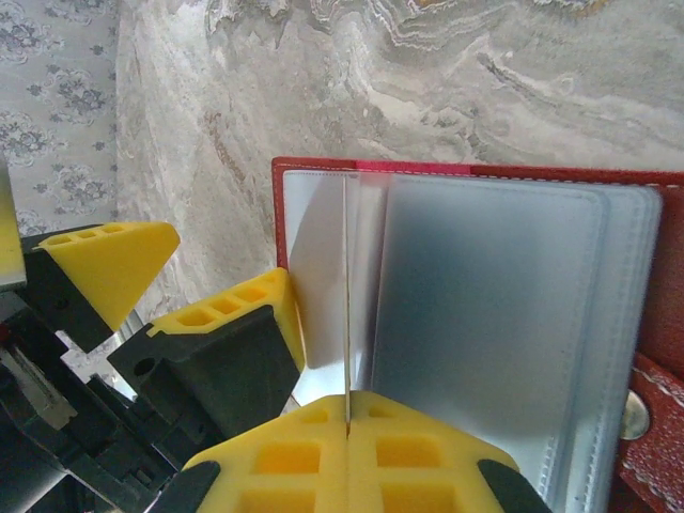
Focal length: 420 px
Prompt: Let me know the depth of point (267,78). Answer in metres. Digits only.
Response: 0.195

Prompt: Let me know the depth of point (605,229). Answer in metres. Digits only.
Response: 0.072

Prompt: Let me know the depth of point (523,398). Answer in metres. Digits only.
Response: 0.087

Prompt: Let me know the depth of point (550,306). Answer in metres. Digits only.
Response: 0.080

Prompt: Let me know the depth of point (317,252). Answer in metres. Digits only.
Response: 0.147

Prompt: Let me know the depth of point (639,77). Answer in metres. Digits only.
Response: 0.079

